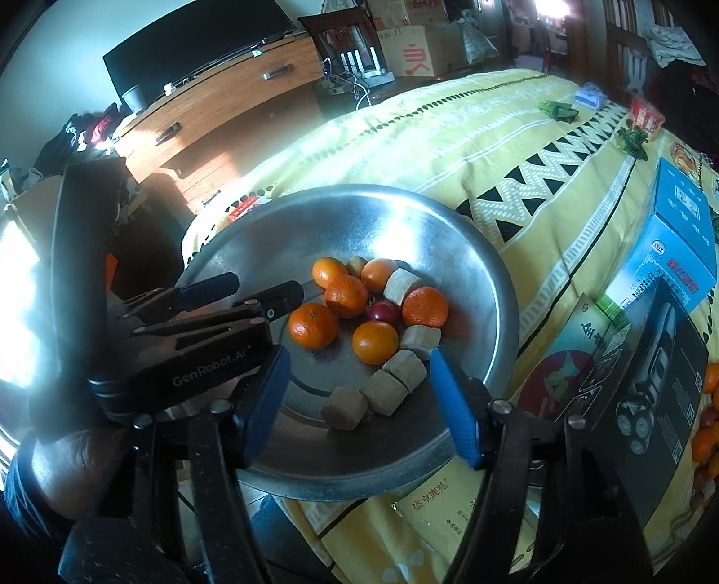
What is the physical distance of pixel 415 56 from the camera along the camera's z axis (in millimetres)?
1084

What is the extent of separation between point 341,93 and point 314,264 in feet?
3.882

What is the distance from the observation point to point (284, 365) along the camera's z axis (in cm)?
10.5

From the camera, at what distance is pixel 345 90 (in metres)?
1.064

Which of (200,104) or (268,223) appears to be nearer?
(268,223)

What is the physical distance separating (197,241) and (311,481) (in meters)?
0.432

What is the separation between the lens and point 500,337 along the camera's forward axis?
6.46 inches

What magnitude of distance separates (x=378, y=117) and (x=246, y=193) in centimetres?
35.2

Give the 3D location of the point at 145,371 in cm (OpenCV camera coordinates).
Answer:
(-7.3, 3.0, 7.2)

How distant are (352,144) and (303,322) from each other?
402 mm

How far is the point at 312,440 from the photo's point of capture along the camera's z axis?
18.9 cm

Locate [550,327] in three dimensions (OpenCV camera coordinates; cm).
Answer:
(18.6, 3.9, 21.2)

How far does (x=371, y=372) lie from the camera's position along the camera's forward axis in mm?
232

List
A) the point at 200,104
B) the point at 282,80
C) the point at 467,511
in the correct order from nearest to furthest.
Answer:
the point at 467,511, the point at 200,104, the point at 282,80

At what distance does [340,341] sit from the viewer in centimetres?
25.5

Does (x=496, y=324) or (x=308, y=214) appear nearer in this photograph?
(x=496, y=324)

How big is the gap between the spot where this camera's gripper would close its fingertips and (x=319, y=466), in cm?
8.2

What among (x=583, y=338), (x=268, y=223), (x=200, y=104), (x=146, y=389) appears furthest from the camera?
(x=200, y=104)

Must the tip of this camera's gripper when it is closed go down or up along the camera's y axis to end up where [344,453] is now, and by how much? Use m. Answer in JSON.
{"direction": "down", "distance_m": 0.081}

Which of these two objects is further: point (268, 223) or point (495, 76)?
point (495, 76)

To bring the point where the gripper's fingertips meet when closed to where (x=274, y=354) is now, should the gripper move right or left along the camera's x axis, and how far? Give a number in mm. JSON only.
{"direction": "left", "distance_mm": 32}

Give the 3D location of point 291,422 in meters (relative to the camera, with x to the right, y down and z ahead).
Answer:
(-0.053, 0.114, 0.208)

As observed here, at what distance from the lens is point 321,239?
30.2 cm

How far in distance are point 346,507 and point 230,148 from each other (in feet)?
3.789

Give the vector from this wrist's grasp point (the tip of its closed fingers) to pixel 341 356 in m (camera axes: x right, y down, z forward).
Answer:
(-0.013, 0.028, 0.117)

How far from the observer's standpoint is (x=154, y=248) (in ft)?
3.123

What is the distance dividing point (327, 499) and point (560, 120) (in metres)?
0.805
